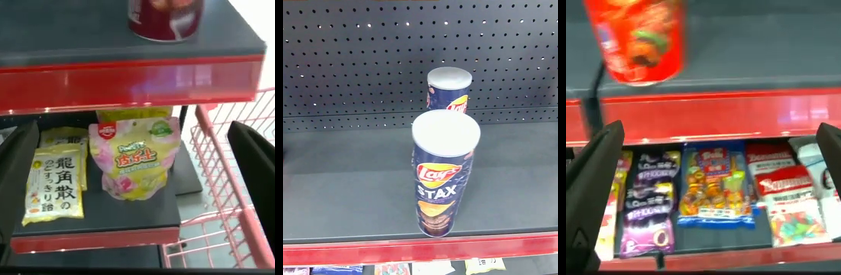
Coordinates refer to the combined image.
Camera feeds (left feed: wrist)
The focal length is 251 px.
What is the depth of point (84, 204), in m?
0.560
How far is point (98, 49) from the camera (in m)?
0.201
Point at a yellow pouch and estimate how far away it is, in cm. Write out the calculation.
Position in the image: (136, 156)
Edge pixels: (94, 159), (175, 157)
Size in the image = √((175 − 94)² + (159 − 157)²) = 81 px
Physical size ≈ 15.6 cm
Depth = focal length × physical size ÷ size in the image = 251 × 15.6 ÷ 81 = 48.3 cm
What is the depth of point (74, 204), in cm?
54.5
